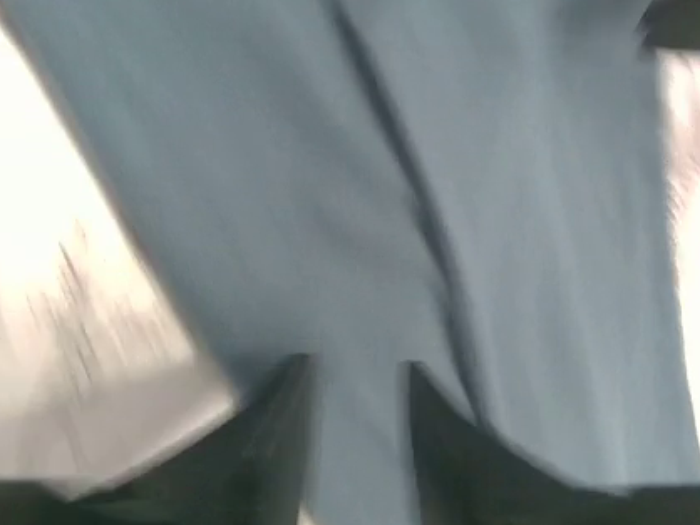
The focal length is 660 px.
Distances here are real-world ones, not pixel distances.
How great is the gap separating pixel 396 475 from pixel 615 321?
0.450ft

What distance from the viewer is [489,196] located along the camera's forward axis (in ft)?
0.698

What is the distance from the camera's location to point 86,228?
0.130 metres

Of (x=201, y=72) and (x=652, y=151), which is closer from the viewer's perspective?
(x=201, y=72)

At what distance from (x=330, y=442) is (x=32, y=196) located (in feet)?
0.342

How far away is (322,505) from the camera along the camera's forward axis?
0.616 feet

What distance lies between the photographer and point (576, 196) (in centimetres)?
24.7

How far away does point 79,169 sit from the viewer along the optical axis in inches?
5.02

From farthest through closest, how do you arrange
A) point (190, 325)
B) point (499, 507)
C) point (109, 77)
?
1. point (190, 325)
2. point (109, 77)
3. point (499, 507)

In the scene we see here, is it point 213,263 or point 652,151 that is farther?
point 652,151

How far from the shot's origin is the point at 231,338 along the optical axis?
6.20 inches

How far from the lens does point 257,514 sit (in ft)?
0.252

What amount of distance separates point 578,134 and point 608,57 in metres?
0.032

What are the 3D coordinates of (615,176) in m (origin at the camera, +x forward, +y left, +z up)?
(0.264, -0.107, 0.035)

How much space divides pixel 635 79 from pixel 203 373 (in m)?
0.207

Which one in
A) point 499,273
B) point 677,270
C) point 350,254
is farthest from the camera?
point 677,270

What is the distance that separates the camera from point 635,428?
32.7 centimetres

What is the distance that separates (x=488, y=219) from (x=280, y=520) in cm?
14.1

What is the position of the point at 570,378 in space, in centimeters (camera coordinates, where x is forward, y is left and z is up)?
(27.1, -9.2, -4.9)

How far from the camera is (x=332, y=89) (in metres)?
0.164

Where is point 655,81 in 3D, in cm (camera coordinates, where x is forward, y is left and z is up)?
(27.2, -12.7, 7.5)

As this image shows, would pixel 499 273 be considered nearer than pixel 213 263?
No

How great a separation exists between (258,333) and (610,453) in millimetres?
224
